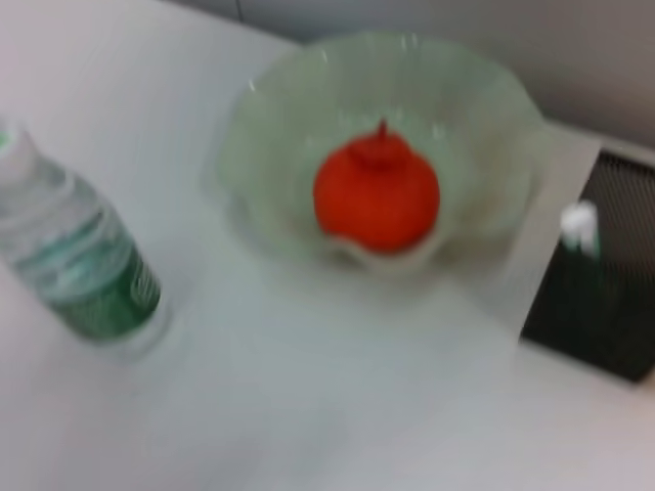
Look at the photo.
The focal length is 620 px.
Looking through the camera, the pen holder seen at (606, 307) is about 31.0 centimetres away.
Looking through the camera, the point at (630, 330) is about 31.7 centimetres away.
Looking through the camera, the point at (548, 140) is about 40.8 centimetres away.
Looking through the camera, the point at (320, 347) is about 38.6 centimetres away.
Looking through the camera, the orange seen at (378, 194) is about 38.4 centimetres away.
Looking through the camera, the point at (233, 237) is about 43.8 centimetres away.
